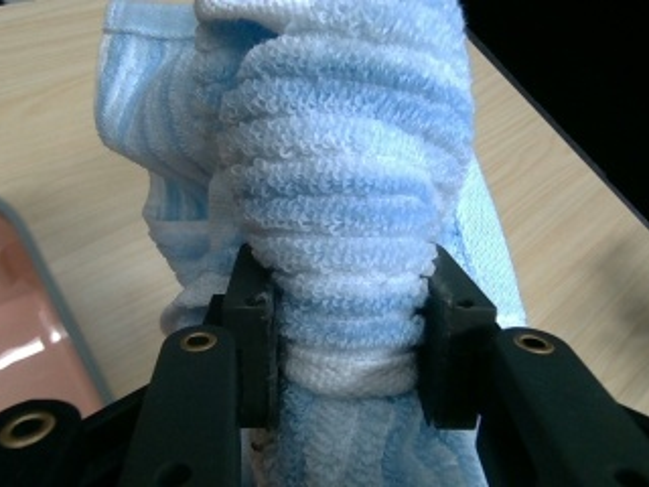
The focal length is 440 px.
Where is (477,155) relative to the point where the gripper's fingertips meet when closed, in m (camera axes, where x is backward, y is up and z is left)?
(-0.341, 0.096, -0.151)

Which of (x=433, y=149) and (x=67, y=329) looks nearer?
(x=433, y=149)

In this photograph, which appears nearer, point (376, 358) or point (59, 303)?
point (376, 358)

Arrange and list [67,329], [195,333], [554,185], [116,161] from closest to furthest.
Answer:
1. [195,333]
2. [67,329]
3. [116,161]
4. [554,185]

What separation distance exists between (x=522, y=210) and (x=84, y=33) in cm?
43.1

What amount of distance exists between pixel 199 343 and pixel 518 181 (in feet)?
1.472

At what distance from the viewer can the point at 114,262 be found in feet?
0.942

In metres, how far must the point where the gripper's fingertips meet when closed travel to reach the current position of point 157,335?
0.204

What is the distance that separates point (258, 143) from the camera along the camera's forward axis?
74mm

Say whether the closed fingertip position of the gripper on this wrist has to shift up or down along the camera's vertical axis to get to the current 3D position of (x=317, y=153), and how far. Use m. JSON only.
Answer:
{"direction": "up", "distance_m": 0.021}

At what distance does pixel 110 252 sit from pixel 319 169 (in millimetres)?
260

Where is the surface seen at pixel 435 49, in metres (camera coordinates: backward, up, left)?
(-0.075, 0.033, -0.019)

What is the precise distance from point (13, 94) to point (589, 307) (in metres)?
0.512

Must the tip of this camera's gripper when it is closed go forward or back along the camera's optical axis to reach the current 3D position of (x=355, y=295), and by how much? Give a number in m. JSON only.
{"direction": "back", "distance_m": 0.036}

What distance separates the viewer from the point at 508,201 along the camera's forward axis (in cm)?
43.8

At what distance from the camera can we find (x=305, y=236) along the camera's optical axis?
3.02 inches

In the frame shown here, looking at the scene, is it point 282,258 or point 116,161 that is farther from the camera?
point 116,161

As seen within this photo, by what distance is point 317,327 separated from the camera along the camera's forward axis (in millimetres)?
79

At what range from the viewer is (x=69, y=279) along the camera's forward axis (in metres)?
0.273

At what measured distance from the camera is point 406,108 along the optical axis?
76mm

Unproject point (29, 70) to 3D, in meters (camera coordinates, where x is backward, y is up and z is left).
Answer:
(-0.328, 0.136, 0.232)

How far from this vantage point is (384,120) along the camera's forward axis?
0.250ft

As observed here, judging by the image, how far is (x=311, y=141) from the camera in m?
0.073

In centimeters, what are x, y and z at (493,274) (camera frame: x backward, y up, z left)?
(-12.1, -0.8, -4.5)

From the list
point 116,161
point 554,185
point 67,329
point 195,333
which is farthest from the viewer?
point 554,185

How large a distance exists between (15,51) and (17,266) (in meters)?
0.196

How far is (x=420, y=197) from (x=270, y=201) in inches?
1.05
